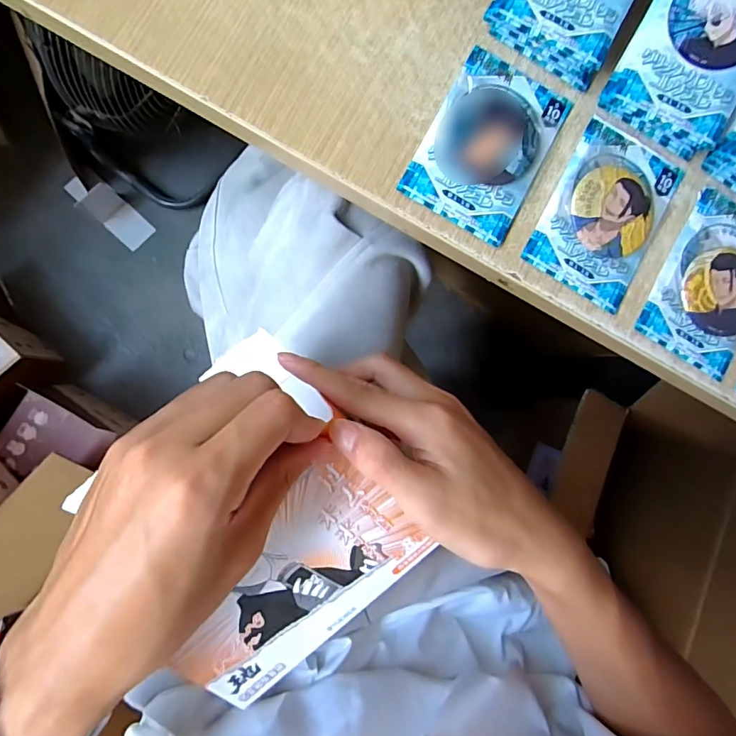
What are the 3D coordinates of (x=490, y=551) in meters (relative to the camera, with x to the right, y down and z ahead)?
(0.059, 0.087, 0.230)

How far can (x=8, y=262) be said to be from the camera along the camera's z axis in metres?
0.95

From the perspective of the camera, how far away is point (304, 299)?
0.34 meters

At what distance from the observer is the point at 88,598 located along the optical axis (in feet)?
0.58

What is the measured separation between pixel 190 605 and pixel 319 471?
0.08 meters

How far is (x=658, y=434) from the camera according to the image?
0.80 m

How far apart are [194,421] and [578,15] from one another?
0.29 m

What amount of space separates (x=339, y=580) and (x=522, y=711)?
16.5cm

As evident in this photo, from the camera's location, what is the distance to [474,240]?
0.27 m

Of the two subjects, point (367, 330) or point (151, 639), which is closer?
point (151, 639)

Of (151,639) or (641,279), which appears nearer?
(151,639)

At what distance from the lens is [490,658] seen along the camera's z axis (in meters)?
0.39

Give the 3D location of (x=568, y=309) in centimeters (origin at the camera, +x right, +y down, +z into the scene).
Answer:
(12.3, -3.7, 28.3)

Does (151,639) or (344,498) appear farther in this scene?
(344,498)

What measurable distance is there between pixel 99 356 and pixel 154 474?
36.74 inches

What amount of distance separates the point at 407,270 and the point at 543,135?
0.14 metres

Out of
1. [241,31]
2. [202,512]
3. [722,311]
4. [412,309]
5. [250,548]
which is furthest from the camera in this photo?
[412,309]

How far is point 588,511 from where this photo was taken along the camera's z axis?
643 mm

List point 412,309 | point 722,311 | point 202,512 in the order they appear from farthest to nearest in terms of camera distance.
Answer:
1. point 412,309
2. point 722,311
3. point 202,512

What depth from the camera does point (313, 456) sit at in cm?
22.9

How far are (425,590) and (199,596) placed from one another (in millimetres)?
220

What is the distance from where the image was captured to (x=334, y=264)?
333 mm

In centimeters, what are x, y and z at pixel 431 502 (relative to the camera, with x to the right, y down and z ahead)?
(3.0, 6.1, 22.3)
